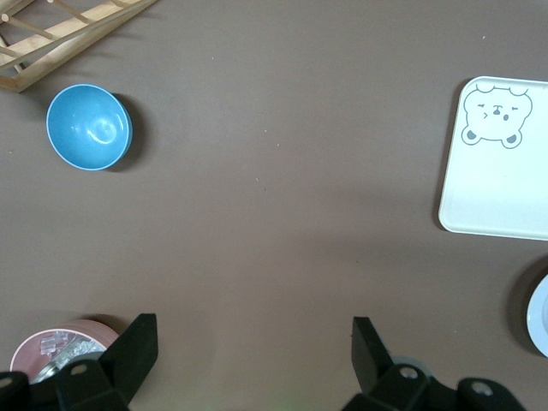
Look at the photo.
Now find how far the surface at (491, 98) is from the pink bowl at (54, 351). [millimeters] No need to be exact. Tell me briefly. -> Just about 898mm.
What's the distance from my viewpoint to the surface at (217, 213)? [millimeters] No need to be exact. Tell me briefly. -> It's 601mm away.
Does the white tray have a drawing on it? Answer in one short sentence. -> Yes, there's a bear line drawing on it.
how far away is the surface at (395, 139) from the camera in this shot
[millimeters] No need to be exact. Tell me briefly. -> 574mm from the camera.
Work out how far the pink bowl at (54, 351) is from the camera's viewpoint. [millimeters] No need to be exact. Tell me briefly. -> It's 608mm away.
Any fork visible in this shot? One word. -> No
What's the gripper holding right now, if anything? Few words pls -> Nothing, the jaws are open.
